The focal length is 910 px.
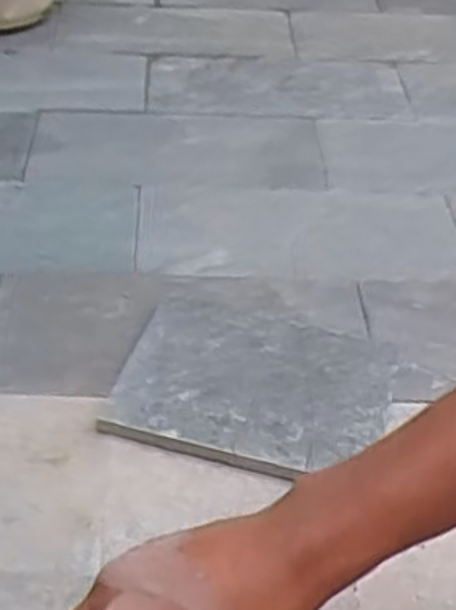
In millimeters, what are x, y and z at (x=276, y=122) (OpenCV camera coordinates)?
(51, -194, 1005)

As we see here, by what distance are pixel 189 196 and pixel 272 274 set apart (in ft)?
0.484

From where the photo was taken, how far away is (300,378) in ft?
2.195

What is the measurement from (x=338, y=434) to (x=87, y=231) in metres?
0.328

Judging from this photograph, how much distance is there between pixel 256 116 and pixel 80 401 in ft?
1.557

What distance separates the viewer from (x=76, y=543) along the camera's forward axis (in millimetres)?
558

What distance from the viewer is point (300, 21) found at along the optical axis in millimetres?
1202

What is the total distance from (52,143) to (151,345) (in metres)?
0.350

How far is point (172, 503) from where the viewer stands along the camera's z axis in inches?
23.08

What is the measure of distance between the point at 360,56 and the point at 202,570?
90.0 cm

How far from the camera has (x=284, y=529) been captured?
0.369 metres

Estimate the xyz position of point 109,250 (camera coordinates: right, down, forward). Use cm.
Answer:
(-10.4, -4.6, 80.3)

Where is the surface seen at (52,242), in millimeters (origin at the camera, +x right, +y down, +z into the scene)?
(-157, -55, 820)

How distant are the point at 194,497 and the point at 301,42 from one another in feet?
2.403

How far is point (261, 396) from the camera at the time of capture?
0.653m

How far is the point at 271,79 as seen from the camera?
109.7 centimetres

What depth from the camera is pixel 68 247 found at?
813mm

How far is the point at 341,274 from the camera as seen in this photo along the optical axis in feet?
2.595
